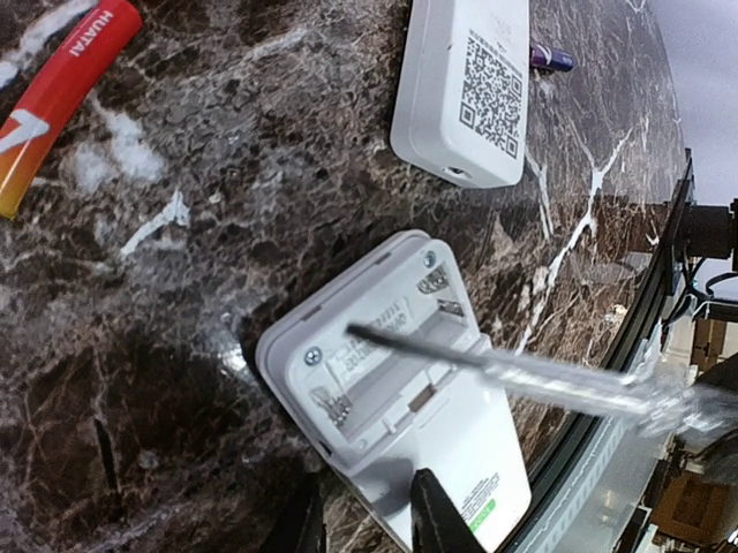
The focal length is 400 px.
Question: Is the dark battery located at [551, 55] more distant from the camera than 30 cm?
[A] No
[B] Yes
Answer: [A] No

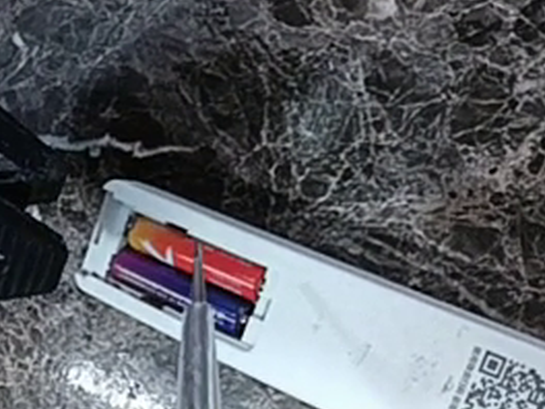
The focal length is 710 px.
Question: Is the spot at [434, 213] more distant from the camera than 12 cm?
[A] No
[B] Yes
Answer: [B] Yes

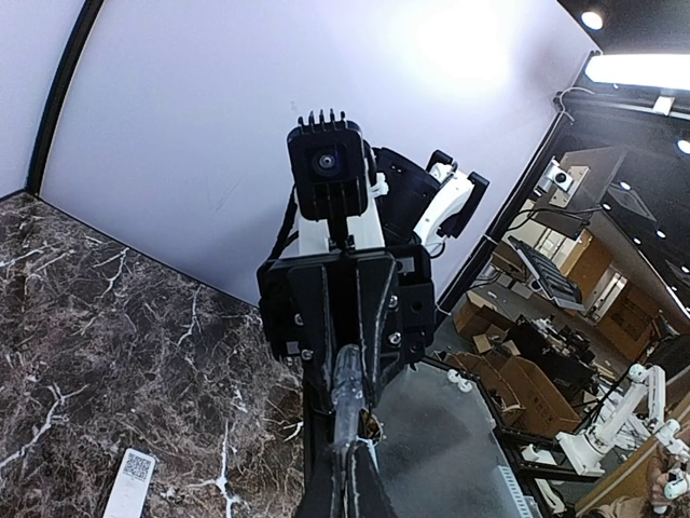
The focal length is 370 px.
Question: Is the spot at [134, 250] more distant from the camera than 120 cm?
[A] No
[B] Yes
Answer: [A] No

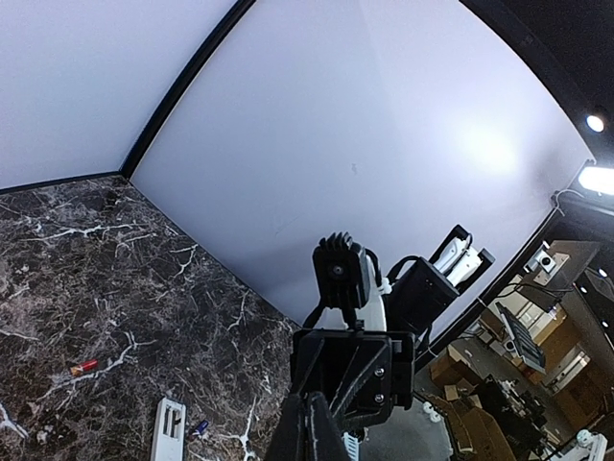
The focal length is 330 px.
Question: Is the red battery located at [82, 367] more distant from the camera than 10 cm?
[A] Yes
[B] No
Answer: [A] Yes

